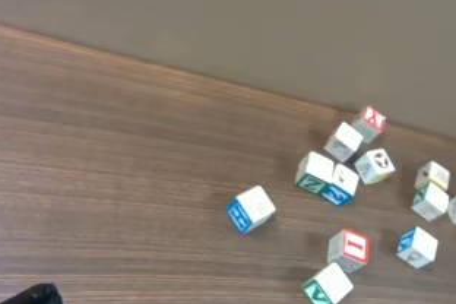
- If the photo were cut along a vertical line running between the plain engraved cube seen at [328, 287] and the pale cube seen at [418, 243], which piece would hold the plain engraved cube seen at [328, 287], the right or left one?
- left
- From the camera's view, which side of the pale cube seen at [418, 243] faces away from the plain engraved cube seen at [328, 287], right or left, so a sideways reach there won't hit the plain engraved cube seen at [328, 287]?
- right
